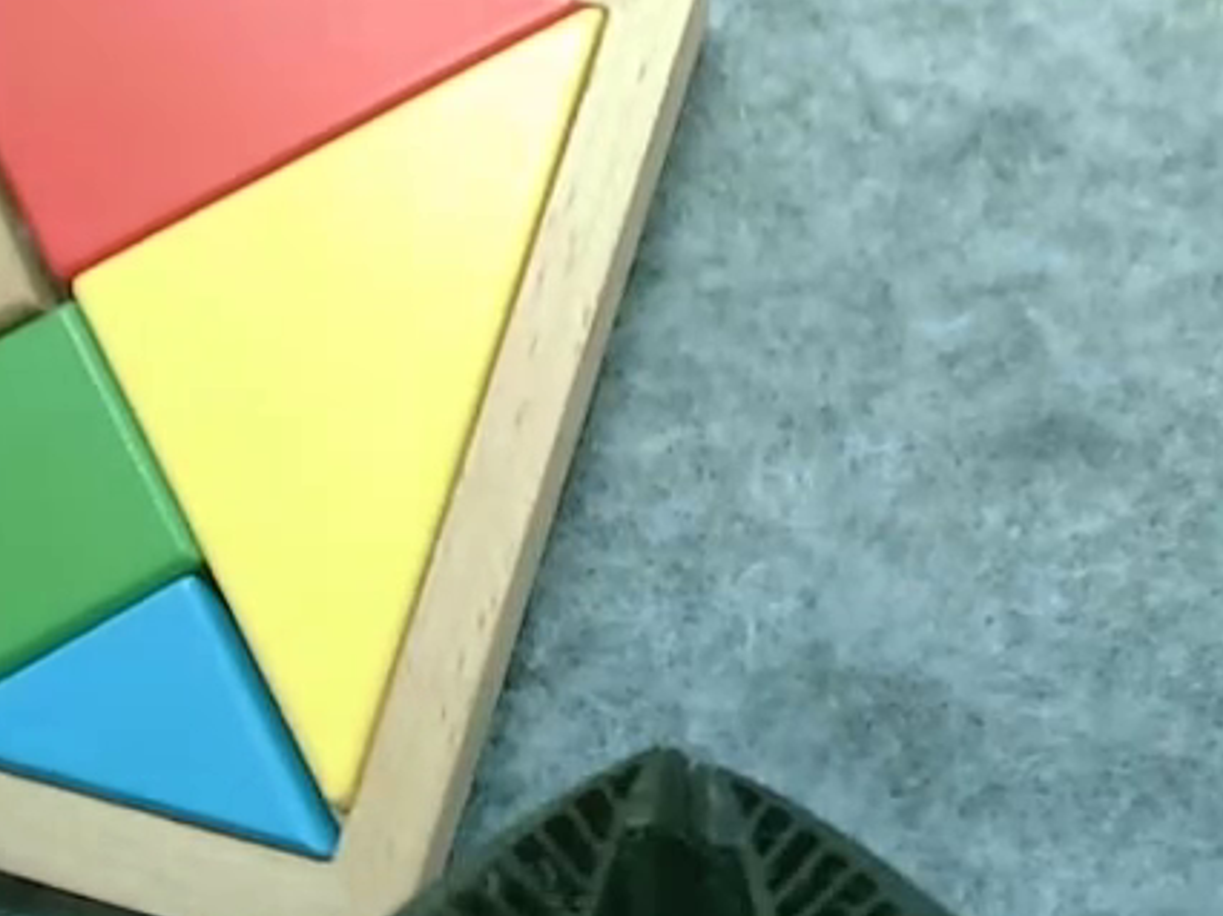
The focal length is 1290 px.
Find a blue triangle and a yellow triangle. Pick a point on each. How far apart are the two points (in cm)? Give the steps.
Blue triangle: at (150, 710), depth: about 13.2 cm
Yellow triangle: at (297, 337), depth: about 14.0 cm
Difference in the image plane: about 4.1 cm
Depth difference = 14.0 - 13.2 = 0.8 cm
Straight-line distance = sqrt(difference in the image plane^2 + depth difference^2) = sqrt(4.1^2 + 0.8^2) = 4.2 cm
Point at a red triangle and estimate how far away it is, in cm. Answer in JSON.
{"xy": [144, 55], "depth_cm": 14.7}
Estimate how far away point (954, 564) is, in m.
0.143
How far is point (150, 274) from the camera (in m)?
0.141
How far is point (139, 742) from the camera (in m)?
0.131
